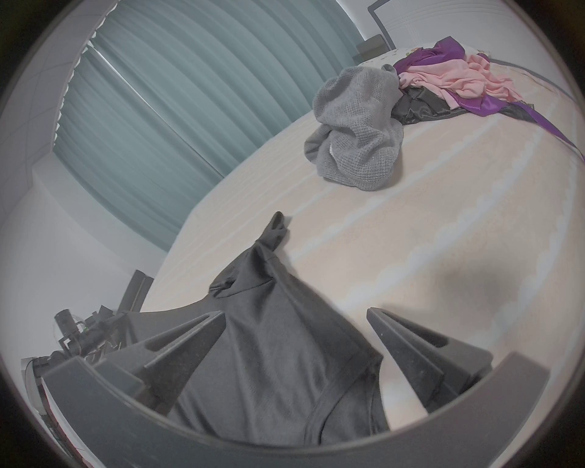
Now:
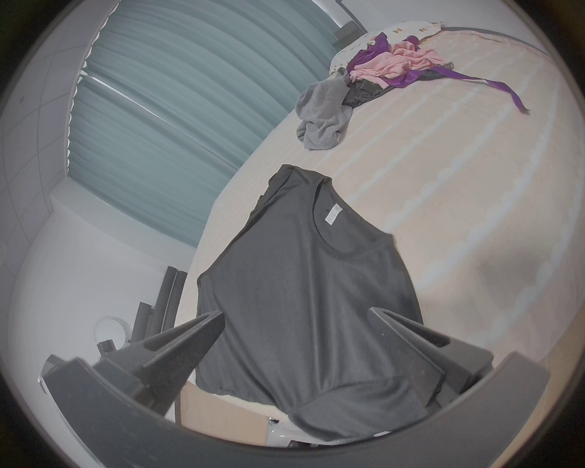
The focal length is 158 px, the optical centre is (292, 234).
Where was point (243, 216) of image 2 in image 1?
[207, 258]
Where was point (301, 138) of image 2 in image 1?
[310, 155]
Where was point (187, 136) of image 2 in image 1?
[175, 130]
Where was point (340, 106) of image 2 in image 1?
[389, 115]
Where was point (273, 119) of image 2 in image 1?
[274, 127]
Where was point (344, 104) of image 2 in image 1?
[392, 115]
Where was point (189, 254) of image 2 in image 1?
[159, 258]
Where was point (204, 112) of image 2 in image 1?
[198, 106]
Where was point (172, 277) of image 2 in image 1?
[139, 282]
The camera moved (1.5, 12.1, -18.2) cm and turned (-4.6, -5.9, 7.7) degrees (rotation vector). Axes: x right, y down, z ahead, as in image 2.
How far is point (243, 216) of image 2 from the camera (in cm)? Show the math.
Match in image 1: (207, 258)
Lens distortion: too large to triangulate
Depth by eye ≈ 55.9 cm
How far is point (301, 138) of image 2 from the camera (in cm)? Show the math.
Match in image 1: (310, 155)
Lens distortion: too large to triangulate
Depth by eye ≈ 46.7 cm
